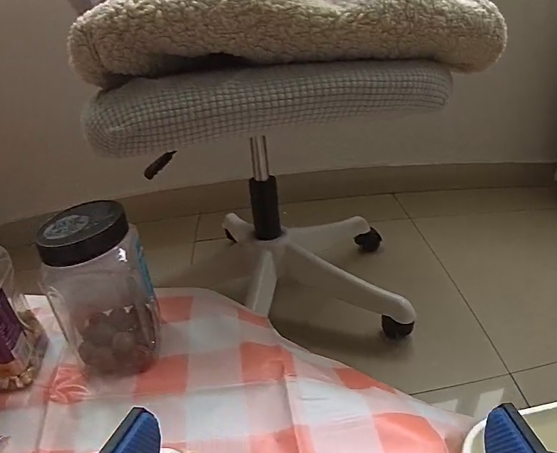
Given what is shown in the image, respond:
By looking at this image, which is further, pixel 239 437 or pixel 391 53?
pixel 391 53

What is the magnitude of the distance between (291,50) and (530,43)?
3.580 ft

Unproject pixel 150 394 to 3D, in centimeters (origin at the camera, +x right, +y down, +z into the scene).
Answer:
(-12.8, 15.8, 39.2)

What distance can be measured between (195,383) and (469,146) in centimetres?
120.5

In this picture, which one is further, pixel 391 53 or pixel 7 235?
pixel 7 235

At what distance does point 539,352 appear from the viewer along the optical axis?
0.710 m

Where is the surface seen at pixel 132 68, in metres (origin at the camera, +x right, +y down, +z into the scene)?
(-0.167, -0.183, 0.459)

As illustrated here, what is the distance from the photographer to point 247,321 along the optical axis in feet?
1.627

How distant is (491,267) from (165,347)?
0.816 metres

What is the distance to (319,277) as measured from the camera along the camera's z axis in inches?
31.39

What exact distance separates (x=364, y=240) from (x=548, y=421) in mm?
740

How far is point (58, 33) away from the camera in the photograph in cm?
103.7

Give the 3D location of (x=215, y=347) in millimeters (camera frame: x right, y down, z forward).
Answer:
(-67, 124, 446)

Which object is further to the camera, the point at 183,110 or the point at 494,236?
the point at 494,236

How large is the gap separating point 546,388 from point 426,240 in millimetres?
524

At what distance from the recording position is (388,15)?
1.476 feet

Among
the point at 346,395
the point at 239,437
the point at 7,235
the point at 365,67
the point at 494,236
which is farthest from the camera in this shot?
the point at 7,235

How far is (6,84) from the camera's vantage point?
106.9 centimetres

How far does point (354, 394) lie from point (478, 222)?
931mm

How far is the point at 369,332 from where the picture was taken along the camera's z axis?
81.4cm

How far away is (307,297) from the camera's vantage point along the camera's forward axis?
91.9 centimetres

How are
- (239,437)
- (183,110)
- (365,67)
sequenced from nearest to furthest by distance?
(239,437) < (183,110) < (365,67)

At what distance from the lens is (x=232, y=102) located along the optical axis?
0.435 metres
